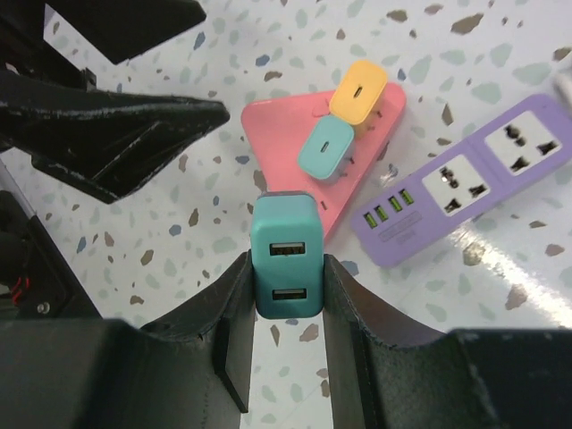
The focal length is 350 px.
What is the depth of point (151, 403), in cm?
3.0
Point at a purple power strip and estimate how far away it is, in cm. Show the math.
Location: (414, 225)
Edge pixels: (446, 151), (485, 211)
Size in pixels = sqrt((485 - 446)**2 + (211 - 151)**2) = 72 px
True size ~ 5.0 cm
Distance = focal length * true size / size in pixels = 350 * 5.0 / 72 = 24.3 cm
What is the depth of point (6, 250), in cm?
40.2
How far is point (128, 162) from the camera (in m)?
0.191
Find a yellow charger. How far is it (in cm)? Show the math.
Location: (356, 100)
Edge pixels: (345, 120), (379, 66)
Size in pixels = sqrt((379 - 345)**2 + (120 - 66)**2) = 64 px
True size ~ 4.2 cm
Distance = focal length * true size / size in pixels = 350 * 4.2 / 64 = 23.0 cm
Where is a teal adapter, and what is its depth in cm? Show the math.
Location: (287, 231)
Edge pixels: (251, 255), (323, 255)
Size in pixels = 323 - 251 = 72 px
True size ~ 2.5 cm
Distance = focal length * true size / size in pixels = 350 * 2.5 / 72 = 12.2 cm
